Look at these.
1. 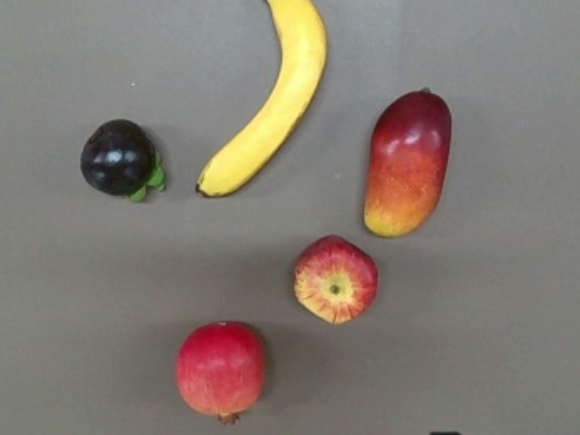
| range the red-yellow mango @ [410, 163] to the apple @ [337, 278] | 108 mm |
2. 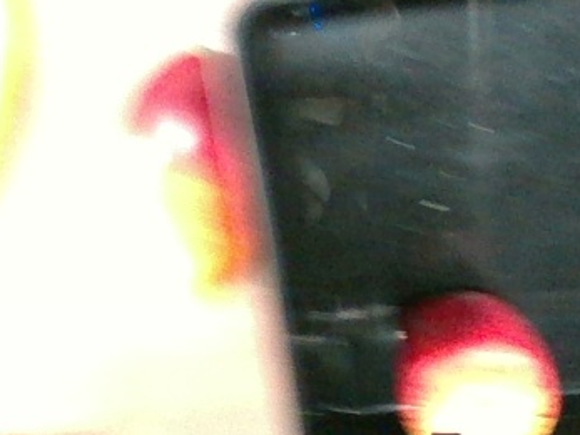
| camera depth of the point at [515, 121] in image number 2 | 303 mm |
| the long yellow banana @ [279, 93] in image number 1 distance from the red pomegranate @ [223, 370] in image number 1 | 231 mm |
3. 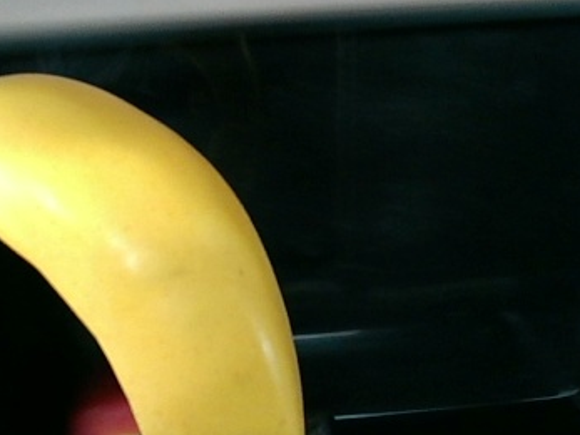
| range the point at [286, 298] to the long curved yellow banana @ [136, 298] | 226 mm |
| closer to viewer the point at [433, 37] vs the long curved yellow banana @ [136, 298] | The long curved yellow banana @ [136, 298] |
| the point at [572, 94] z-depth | 303 mm |
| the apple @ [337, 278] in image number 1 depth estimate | 520 mm |
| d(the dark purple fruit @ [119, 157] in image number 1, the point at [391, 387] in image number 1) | 317 mm |
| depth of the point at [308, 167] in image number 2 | 315 mm |
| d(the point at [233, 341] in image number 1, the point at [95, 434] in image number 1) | 183 mm |
